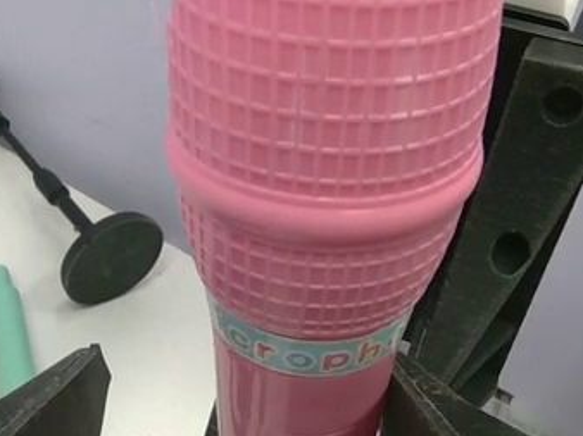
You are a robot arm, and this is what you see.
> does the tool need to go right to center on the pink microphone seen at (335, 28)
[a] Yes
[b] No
[a] Yes
